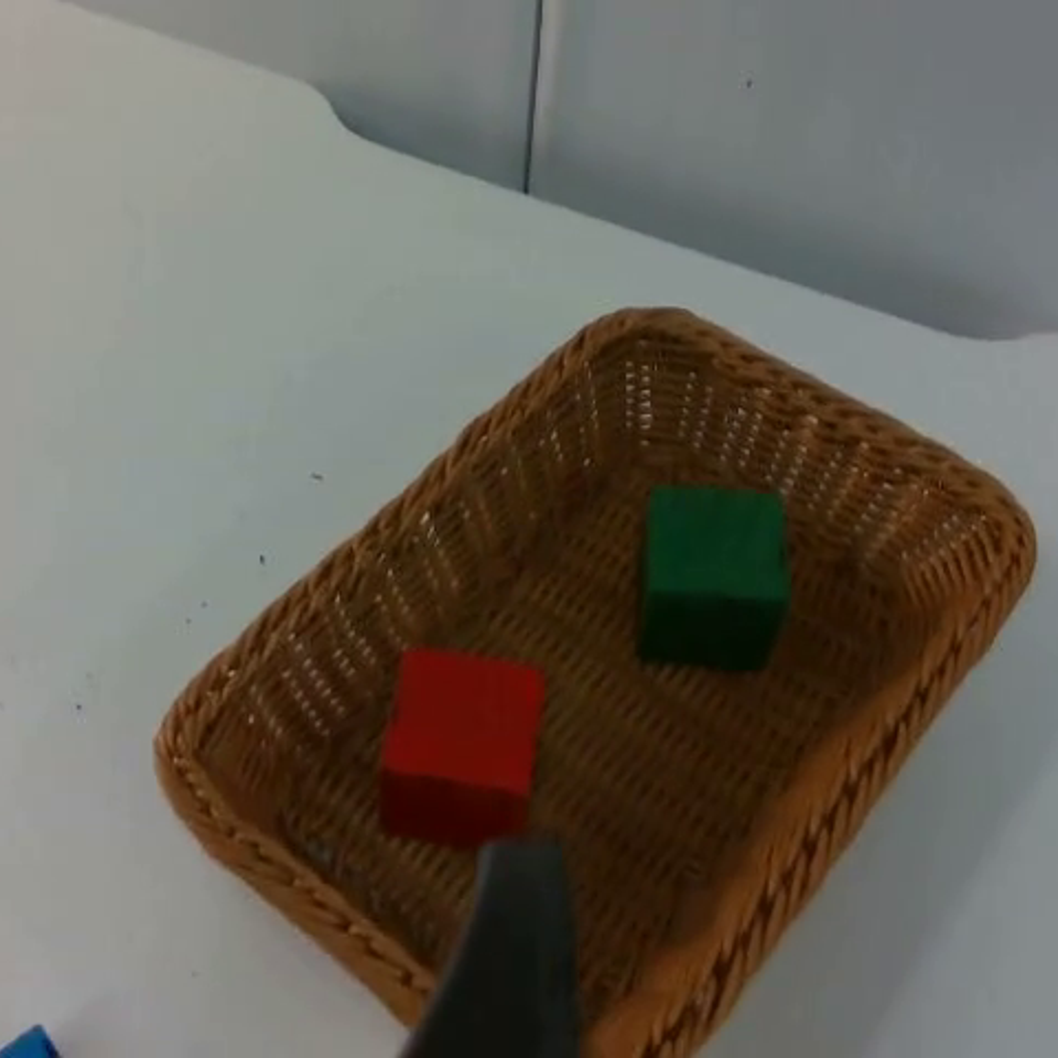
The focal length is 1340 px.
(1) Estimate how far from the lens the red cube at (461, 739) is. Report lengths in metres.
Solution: ~0.441 m
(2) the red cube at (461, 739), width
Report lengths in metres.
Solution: ~0.050 m
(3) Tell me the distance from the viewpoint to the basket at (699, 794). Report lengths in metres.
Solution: ~0.486 m
